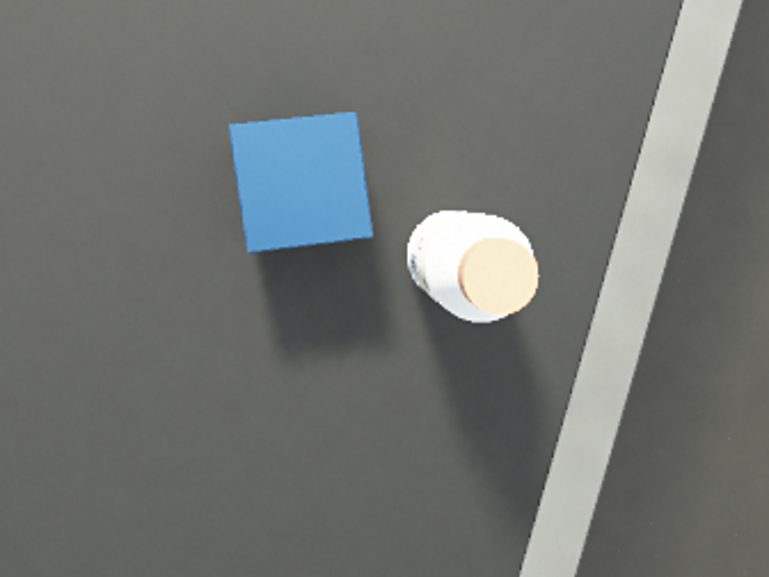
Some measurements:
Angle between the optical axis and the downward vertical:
8 deg
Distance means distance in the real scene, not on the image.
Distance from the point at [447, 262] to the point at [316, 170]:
7.4 cm
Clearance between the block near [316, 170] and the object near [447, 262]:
2.3 cm
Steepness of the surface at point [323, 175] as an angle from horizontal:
0 deg
